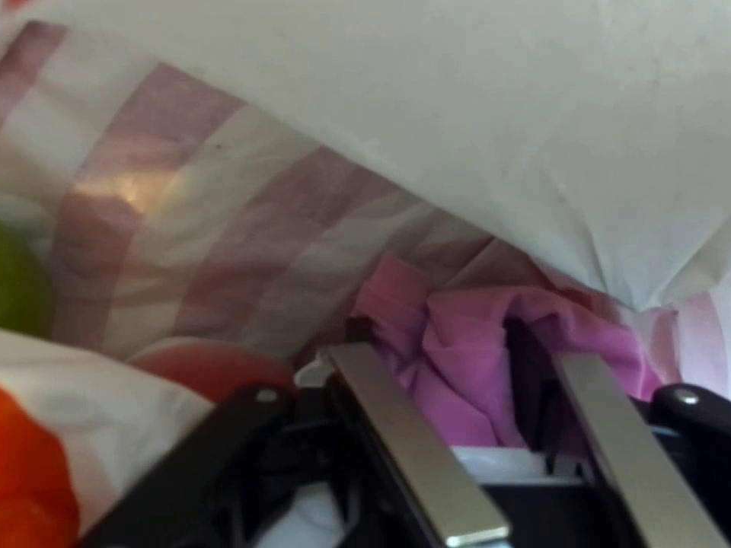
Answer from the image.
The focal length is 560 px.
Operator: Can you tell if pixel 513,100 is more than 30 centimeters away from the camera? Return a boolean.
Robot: false
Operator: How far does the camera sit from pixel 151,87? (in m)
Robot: 0.153 meters
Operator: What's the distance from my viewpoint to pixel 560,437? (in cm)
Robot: 13.2 centimeters
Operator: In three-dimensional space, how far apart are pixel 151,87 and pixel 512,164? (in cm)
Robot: 10.0 centimeters
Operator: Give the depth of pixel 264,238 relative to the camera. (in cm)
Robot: 17.3 centimeters
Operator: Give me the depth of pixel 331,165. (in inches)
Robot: 6.5 inches
